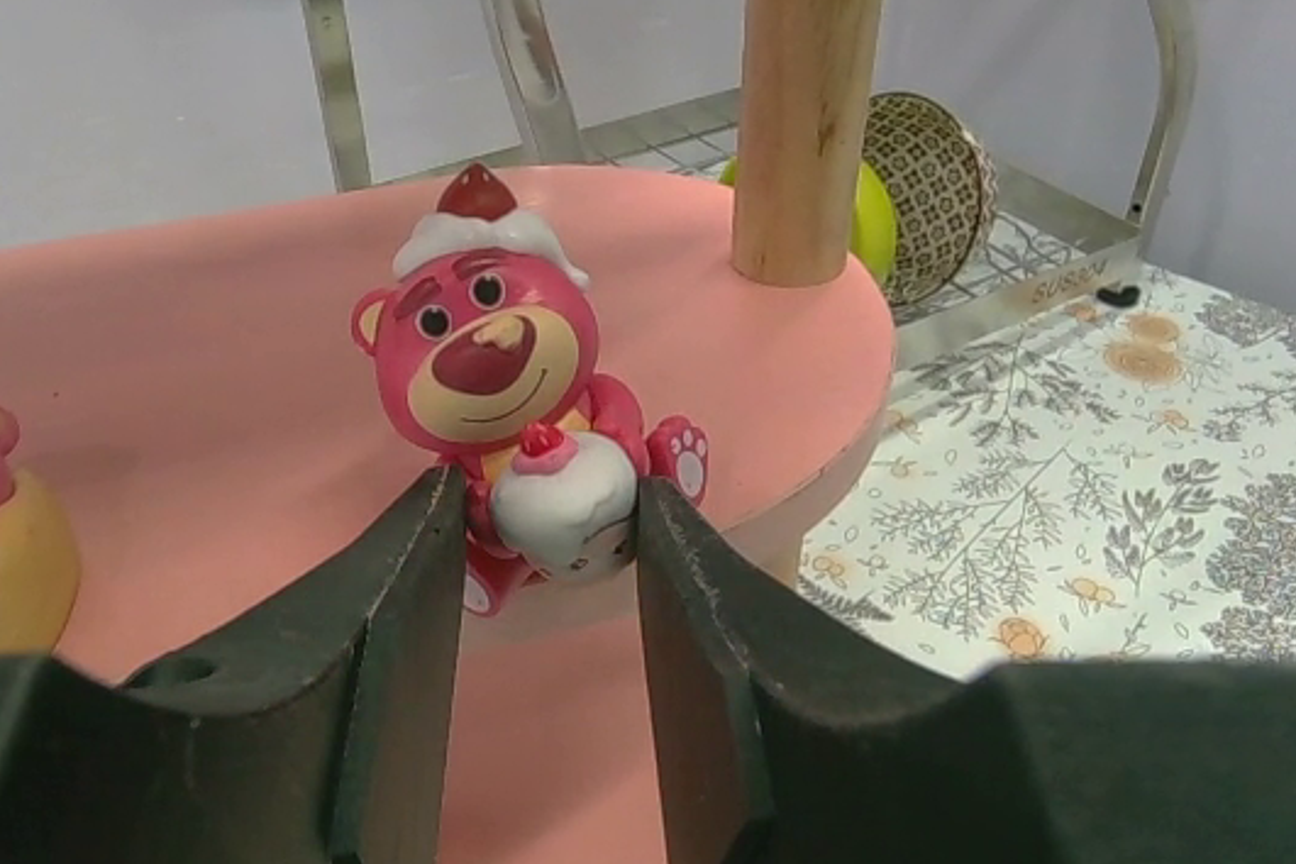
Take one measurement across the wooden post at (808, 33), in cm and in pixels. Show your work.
Physical span ≈ 2.9 cm
Edges: (746, 28), (878, 39)
Span in pixels = sqrt((878 - 746)^2 + (39 - 28)^2) = 132 px
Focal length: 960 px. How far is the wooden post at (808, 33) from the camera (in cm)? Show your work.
Distance from the camera = focal length * physical span / span in pixels = 960 * 2.9 / 132 = 21.1 cm
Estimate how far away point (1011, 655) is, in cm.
37.9
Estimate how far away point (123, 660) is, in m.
0.156
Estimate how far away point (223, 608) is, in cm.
16.4
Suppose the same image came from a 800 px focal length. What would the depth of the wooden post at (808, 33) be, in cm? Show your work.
Distance from the camera = focal length * physical span / span in pixels = 800 * 2.9 / 132 = 17.6 cm
